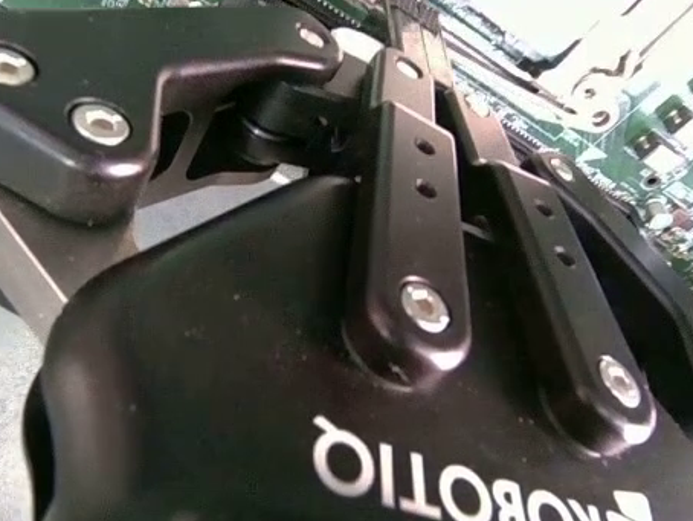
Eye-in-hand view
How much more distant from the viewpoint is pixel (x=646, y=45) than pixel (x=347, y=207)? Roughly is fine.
Pixel (x=646, y=45) is farther by 7 cm.

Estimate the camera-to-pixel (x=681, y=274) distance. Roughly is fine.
Around 22 cm.

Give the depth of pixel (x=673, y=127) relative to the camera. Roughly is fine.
Pixel (x=673, y=127) sits about 17 cm away.

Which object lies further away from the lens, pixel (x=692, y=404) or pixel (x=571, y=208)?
Pixel (x=571, y=208) sits farther back.

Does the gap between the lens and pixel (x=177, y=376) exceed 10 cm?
no

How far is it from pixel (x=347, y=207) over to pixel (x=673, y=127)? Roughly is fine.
Approximately 13 cm.

